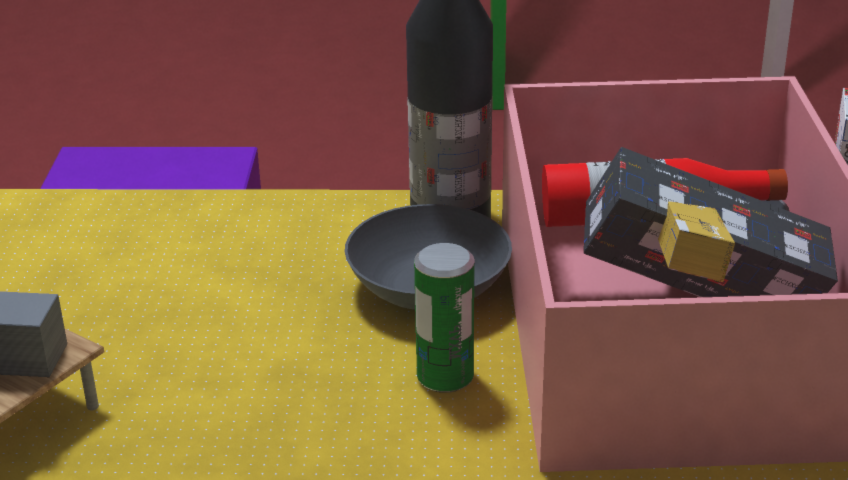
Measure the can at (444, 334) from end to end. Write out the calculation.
Real size ≈ 14.0 cm
Endpoints: (444, 243), (444, 392)
Size in pixels = 392 − 243 = 149 px
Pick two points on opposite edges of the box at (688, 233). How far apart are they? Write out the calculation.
Real size ≈ 22.6 cm
Endpoints: (590, 195), (831, 288)
Size in pixels = √((831 − 590)² + (288 − 195)²) = 258 px
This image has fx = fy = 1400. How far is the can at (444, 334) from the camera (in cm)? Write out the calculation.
Depth = focal length × real size ÷ size in pixels = 1400 × 14.0 ÷ 149 = 131.5 cm
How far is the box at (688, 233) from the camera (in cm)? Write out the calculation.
Depth = focal length × real size ÷ size in pixels = 1400 × 22.6 ÷ 258 = 122.6 cm
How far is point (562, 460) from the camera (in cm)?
118.3
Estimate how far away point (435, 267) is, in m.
1.215
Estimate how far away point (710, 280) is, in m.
1.243
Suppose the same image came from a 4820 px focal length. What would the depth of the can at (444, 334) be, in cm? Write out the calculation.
Depth = focal length × real size ÷ size in pixels = 4820 × 14.0 ÷ 149 = 452.9 cm
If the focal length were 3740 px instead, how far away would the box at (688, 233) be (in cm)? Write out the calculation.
Depth = focal length × real size ÷ size in pixels = 3740 × 22.6 ÷ 258 = 327.6 cm
